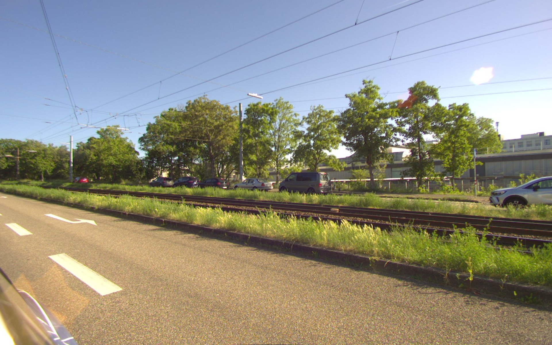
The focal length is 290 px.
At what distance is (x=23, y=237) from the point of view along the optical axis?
24.0 ft

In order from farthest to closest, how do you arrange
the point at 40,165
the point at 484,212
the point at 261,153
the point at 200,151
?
the point at 40,165 > the point at 200,151 > the point at 261,153 > the point at 484,212

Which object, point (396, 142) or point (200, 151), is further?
point (200, 151)

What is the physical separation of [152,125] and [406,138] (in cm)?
4526

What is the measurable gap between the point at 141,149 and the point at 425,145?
4303 centimetres

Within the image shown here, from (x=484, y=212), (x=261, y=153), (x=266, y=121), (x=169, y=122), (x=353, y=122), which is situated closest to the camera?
(x=484, y=212)

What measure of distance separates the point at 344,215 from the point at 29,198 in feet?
77.7

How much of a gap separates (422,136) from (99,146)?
64.4 metres

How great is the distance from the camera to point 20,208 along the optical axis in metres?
14.6

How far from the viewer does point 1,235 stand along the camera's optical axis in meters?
7.61

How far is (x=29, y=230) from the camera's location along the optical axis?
8.19 meters

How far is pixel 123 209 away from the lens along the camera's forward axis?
11045 millimetres

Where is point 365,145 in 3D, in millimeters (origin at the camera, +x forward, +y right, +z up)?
(25593, 8397, 2301)

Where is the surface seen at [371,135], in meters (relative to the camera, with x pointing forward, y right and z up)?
(24.37, 8.43, 3.00)

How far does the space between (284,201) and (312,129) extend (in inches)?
861

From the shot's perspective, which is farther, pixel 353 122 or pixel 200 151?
pixel 200 151

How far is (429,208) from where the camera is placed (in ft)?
37.5

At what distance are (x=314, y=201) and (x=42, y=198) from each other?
59.1 feet

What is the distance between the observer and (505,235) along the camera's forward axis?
691 cm

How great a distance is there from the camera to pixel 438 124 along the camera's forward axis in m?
24.9

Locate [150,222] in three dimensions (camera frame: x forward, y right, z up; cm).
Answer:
(903, -383, -154)

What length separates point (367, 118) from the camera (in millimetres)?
24907

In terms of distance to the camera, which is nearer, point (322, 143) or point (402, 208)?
point (402, 208)
